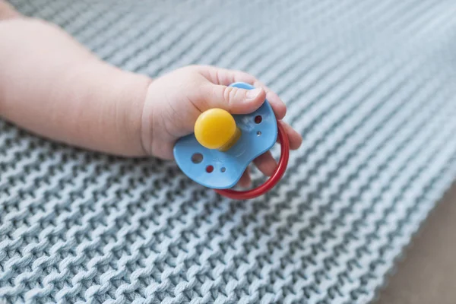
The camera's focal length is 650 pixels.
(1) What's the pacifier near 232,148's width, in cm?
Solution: 4.1 cm
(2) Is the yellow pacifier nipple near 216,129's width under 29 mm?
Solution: yes
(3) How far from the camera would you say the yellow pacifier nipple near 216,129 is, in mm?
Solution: 226 mm
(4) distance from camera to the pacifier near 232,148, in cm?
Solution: 24.2 cm
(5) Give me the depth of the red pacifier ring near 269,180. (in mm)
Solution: 244 mm
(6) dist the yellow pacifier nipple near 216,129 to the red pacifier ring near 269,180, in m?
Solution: 0.032 m
